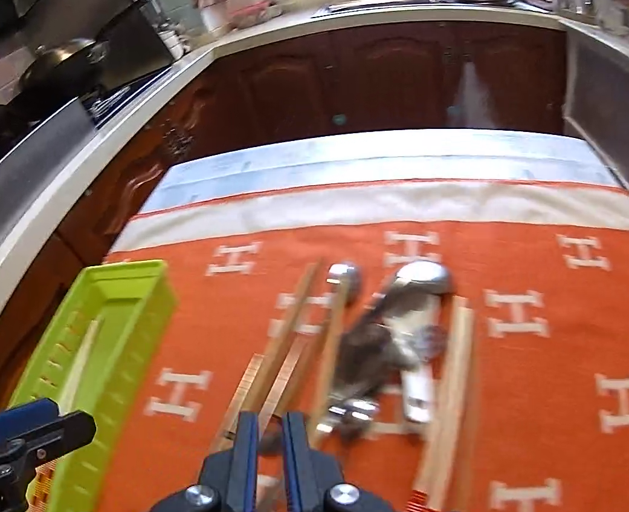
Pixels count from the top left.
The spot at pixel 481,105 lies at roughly 988 millimeters from the camera.
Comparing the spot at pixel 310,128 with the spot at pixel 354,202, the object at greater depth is the spot at pixel 310,128.
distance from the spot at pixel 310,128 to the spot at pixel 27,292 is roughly 976 millimeters
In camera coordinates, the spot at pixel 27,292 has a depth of 382 millimeters.
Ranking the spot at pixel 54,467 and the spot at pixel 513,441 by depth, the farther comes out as the spot at pixel 54,467.
